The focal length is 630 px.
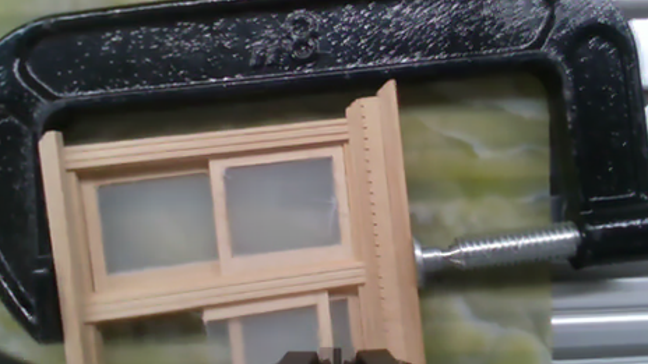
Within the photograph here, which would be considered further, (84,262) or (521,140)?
(521,140)

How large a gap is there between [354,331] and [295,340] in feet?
0.085

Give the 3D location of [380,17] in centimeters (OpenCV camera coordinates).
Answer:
(2.4, -7.1, 27.0)

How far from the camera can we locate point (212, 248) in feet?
0.897

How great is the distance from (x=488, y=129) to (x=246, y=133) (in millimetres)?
109

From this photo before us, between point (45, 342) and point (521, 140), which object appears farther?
point (521, 140)

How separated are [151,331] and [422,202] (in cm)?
13.4

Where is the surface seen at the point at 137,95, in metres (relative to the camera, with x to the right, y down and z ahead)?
(-0.078, -0.036, 0.268)

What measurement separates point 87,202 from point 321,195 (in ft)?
0.320

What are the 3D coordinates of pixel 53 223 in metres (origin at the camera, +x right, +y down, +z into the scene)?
(-0.106, 0.016, 0.253)

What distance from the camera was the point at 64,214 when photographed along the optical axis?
253 mm

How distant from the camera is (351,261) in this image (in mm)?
270

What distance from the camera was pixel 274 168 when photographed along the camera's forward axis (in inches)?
10.69

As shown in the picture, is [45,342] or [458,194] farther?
[458,194]

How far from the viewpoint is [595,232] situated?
10.05 inches

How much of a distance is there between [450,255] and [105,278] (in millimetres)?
145

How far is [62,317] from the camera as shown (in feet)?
0.848

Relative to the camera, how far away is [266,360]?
27.5 centimetres

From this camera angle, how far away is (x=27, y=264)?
0.261m

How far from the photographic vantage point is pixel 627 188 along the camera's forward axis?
10.34 inches

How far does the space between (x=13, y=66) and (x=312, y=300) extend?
158mm
